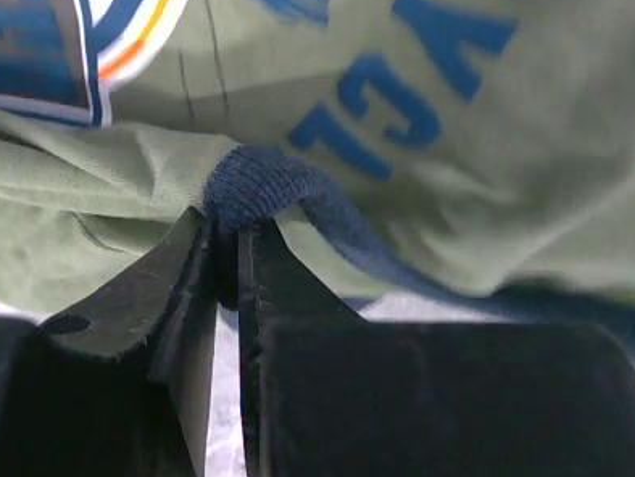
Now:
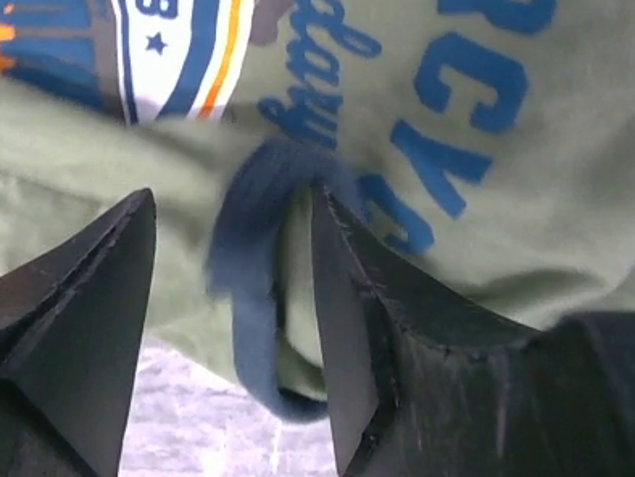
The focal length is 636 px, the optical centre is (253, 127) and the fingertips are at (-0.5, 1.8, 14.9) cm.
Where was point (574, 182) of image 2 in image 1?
[614, 45]
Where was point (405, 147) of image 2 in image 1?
[410, 16]
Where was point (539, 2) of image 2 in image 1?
out of view
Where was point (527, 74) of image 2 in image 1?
out of view
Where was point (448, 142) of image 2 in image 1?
[464, 6]
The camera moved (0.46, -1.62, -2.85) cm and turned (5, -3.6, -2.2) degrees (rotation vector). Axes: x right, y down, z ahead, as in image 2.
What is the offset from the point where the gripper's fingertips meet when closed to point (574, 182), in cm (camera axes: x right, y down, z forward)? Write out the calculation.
Match in image 1: (614, 45)
Lens distortion: small
Corrected for the turn = (614, 45) rotated by (-5, 3.6, 2.2) degrees = (668, 114)
Disparity in x = 668 - 574 = 94 px
Pixels from centre = 668 - 253 = 415 px
Depth = (focal length * move right - pixels from centre * move ahead) / disparity = (636 * 0.46 - 415 * (-2.85)) / 94 = (292.56 - (-1182.75)) / 94 = 1475.31 / 94 = 15.7 cm
Right of the camera = (x - centre x) * depth / focal length = (574 - 253) * 15.7 / 636 = 7.9 cm
Down from the camera = (y - centre y) * depth / focal length = (182 - 127) * 15.7 / 636 = 1.4 cm
From the fingertips = (right, down, depth) - fingertips = (7.9, 1.4, 15.7) - (-0.5, 1.8, 14.9) = (8.4, -0.4, 0.8) cm
If I closed now, would that point be between the fingertips? no
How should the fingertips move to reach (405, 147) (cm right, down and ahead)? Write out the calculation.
Match in image 1: (410, 16)
Lens distortion: small
Corrected for the turn = (410, 16) rotated by (-5, 3.6, 2.2) degrees = (454, 78)
Disparity in y = 78 - 147 = -69 px
Pixels from centre = 78 - 127 = -49 px
Depth = (focal length * move down - pixels from centre * move ahead) / disparity = (636 * (-1.62) - (-49) * (-2.85)) / (-69) = (-1030.32 - 139.65) / (-69) = -1169.97 / (-69) = 17.0 cm
Right of the camera = (x - centre x) * depth / focal length = (405 - 253) * 17.0 / 636 = 4.1 cm
Down from the camera = (y - centre y) * depth / focal length = (147 - 127) * 17.0 / 636 = 0.5 cm
From the fingertips = (right, down, depth) - fingertips = (4.1, 0.5, 17.0) - (-0.5, 1.8, 14.9) = (4.6, -1.3, 2.1) cm
If I closed now, would that point be between the fingertips? no
